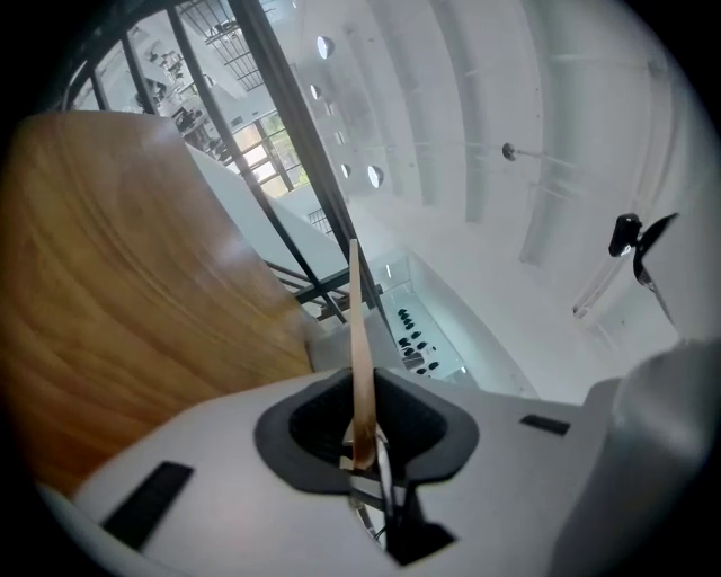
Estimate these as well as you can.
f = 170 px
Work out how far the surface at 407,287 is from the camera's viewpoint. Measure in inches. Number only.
196
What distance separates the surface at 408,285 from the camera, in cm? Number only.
494
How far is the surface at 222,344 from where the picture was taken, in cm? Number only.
21
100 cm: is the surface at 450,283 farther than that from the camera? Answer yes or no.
Yes
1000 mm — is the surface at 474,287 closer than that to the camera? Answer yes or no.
No
